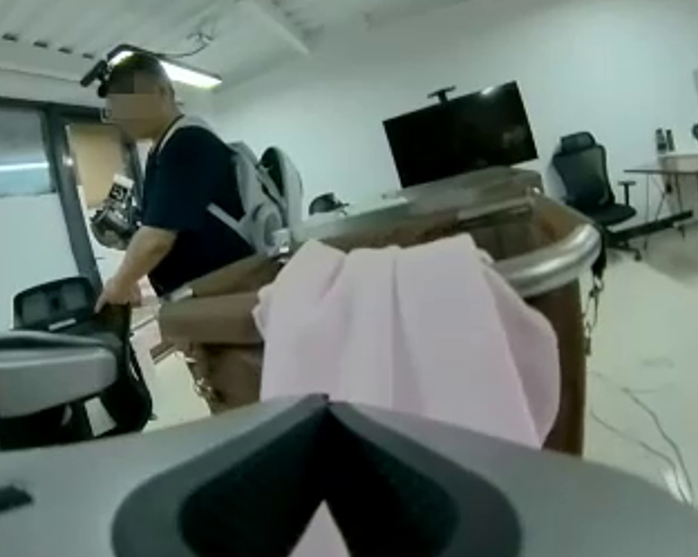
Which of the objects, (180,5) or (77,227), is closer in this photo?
(180,5)

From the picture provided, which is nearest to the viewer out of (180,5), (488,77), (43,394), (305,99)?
(43,394)

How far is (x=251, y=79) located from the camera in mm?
3299

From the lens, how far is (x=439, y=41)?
2741 millimetres

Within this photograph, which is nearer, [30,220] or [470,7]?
[30,220]

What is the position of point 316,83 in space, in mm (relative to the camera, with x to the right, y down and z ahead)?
(-326, -2028, 3140)

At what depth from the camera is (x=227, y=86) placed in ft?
11.153

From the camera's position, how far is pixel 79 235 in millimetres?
2540

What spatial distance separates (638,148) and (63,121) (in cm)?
550.5

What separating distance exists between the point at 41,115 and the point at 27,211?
936 millimetres

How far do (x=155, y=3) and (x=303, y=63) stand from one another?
167.4cm

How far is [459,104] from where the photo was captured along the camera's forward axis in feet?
8.267

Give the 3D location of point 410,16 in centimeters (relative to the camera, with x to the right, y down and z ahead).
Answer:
(65.8, -256.9, 272.3)

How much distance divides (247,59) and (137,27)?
138.5 cm

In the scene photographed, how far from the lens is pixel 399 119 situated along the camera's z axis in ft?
8.721

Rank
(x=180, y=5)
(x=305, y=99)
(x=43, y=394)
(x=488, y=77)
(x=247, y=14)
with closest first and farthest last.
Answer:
(x=43, y=394) < (x=180, y=5) < (x=247, y=14) < (x=488, y=77) < (x=305, y=99)

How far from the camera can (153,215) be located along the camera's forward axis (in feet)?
2.872

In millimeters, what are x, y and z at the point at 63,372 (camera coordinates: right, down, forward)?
(-159, 60, 156)

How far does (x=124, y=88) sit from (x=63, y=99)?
8.363 ft

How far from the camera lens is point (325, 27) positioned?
291.3 centimetres

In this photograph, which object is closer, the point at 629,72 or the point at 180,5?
the point at 180,5

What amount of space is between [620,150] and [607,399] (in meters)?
2.585

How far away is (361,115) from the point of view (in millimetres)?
3130
